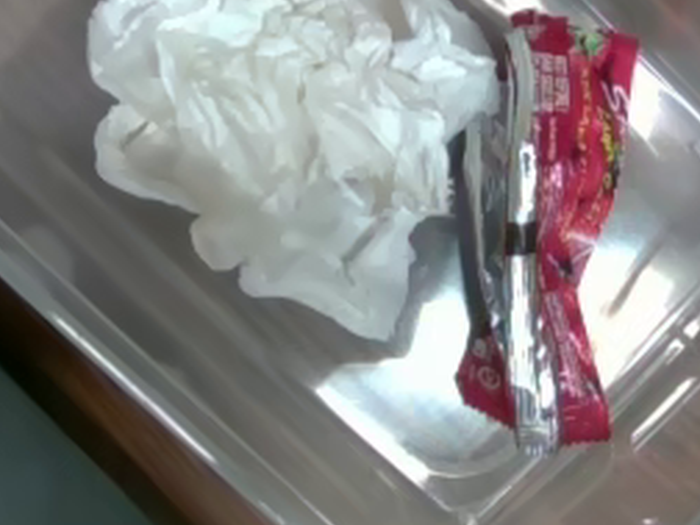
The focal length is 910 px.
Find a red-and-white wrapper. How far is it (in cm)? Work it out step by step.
Position in the image: (554, 184)
Edge pixels: (520, 445), (551, 15)
Apparent size = sqrt((551 - 520)^2 + (445 - 15)^2) = 431 px
Physical size: about 13.3 cm
Depth = focal length * physical size / apparent size = 910 * 13.3 / 431 = 28.1 cm
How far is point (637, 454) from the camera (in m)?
0.318
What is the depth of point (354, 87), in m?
0.263
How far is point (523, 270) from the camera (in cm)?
27.5
